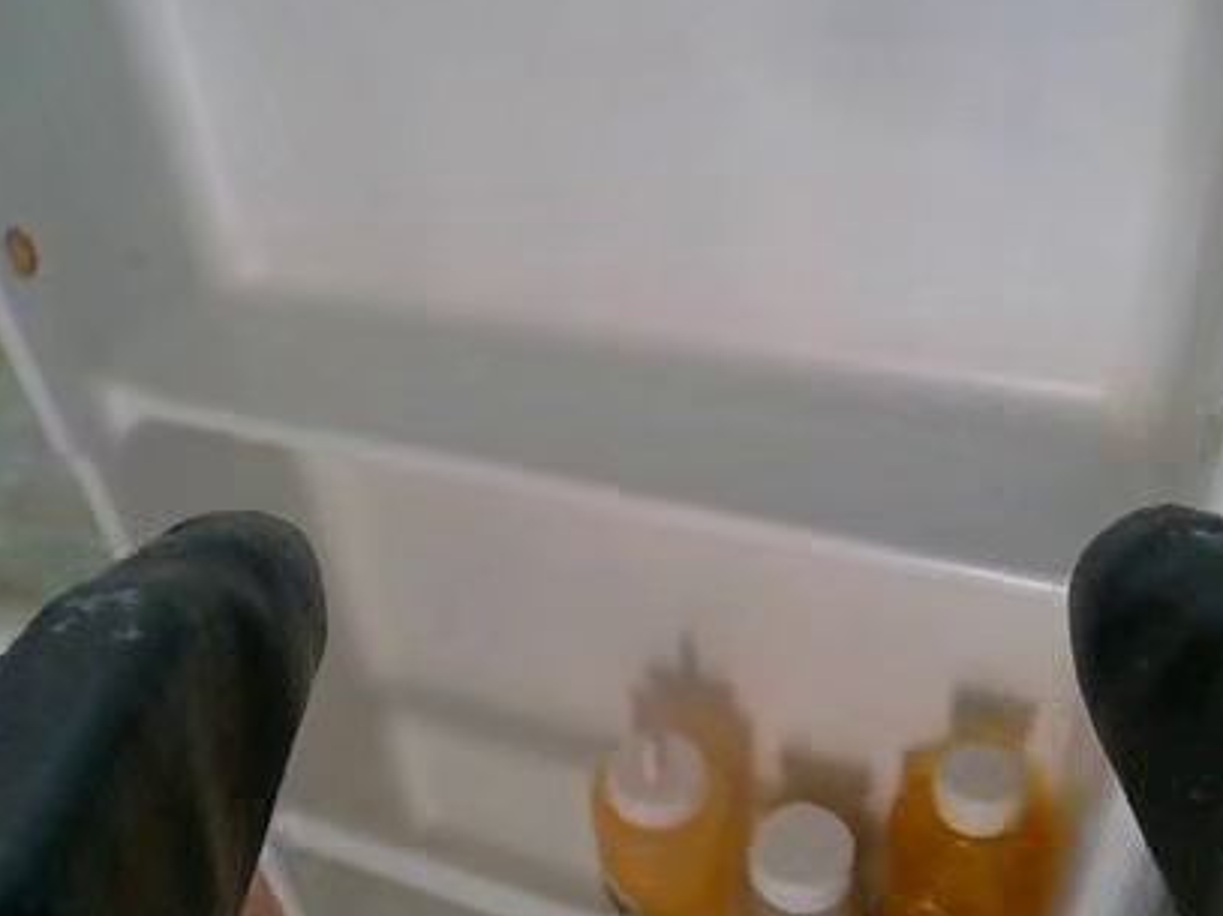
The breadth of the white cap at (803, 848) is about 4 cm.
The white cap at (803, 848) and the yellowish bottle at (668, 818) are 5 cm apart.
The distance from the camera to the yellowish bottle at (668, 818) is 48 cm.
